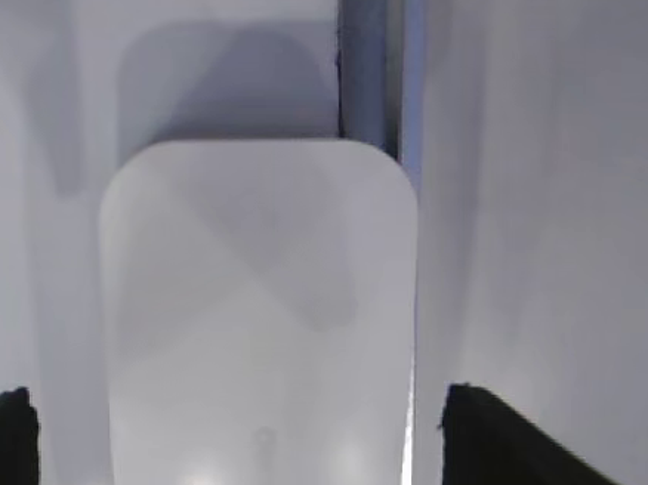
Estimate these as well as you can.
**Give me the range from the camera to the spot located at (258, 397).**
14.9 cm

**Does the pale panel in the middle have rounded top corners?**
Yes, it does.

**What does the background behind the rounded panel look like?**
Plain, pale greyish-white surfaces with shadows.

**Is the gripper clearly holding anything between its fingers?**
Not clearly; no grip is visible.

